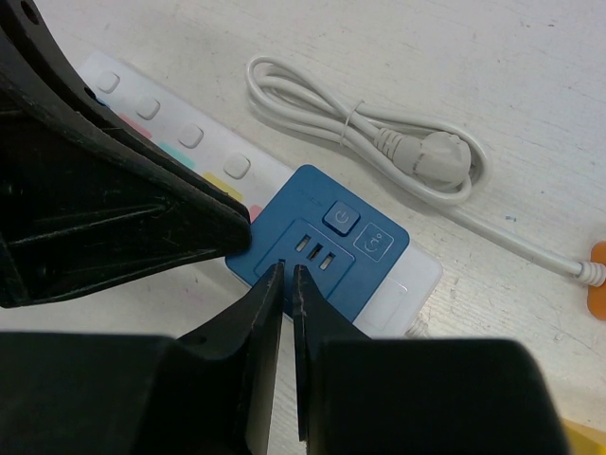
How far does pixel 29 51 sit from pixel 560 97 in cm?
29.9

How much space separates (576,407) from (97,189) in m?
0.273

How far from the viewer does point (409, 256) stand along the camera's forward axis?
0.217m

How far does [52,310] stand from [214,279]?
0.130 metres

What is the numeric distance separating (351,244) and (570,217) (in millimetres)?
170

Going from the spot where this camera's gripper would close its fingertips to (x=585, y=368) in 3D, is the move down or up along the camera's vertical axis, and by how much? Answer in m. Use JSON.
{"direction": "down", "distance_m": 0.064}

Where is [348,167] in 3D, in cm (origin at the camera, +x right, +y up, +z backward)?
(3.2, 4.7, -26.4)

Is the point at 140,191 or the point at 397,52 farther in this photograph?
the point at 397,52

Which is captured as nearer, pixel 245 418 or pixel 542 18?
pixel 245 418

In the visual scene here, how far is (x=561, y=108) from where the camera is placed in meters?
0.250

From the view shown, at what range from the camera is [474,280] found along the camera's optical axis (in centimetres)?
23.6

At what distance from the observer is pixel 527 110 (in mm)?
253

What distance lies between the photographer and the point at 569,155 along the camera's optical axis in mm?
243

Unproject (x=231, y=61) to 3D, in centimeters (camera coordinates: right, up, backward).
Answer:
(-5.8, 13.8, -29.6)

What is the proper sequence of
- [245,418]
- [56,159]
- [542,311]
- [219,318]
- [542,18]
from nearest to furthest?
1. [245,418]
2. [219,318]
3. [56,159]
4. [542,311]
5. [542,18]

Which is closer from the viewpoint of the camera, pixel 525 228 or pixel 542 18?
pixel 525 228

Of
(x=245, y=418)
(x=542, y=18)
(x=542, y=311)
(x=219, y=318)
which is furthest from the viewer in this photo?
(x=542, y=18)

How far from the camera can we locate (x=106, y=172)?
12.5 cm

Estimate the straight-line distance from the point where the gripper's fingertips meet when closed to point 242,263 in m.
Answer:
0.025

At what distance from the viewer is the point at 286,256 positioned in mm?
162

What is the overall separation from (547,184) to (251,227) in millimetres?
201

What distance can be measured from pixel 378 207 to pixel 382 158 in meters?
0.037

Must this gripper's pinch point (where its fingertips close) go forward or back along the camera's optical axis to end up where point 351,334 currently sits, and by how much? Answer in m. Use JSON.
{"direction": "back", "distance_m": 0.065}

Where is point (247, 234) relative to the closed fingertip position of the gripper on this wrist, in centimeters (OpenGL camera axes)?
(-1.7, 1.6, -0.3)

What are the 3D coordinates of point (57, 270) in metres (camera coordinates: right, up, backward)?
(-0.091, -0.014, -0.135)

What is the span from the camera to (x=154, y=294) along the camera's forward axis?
10.50 inches

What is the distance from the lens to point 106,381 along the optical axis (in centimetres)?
3.1
